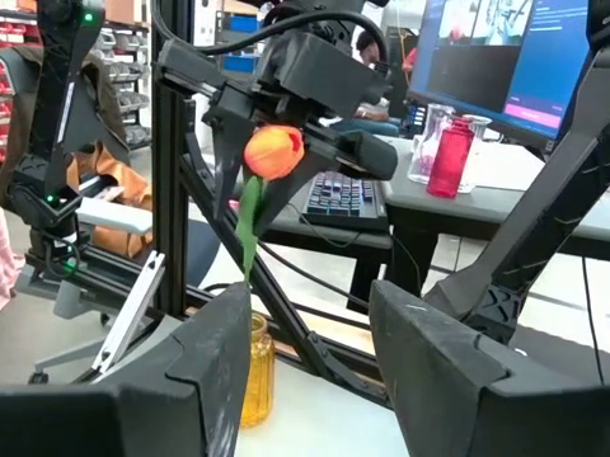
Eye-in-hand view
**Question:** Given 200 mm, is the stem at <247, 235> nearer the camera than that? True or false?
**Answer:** false

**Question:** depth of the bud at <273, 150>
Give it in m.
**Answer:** 0.284 m

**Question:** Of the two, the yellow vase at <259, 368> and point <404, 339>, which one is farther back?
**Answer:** the yellow vase at <259, 368>

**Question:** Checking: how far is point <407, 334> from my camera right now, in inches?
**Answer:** 3.5 in

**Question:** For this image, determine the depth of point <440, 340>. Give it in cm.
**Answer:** 7.7 cm

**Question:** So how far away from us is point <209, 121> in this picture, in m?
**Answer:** 0.285 m

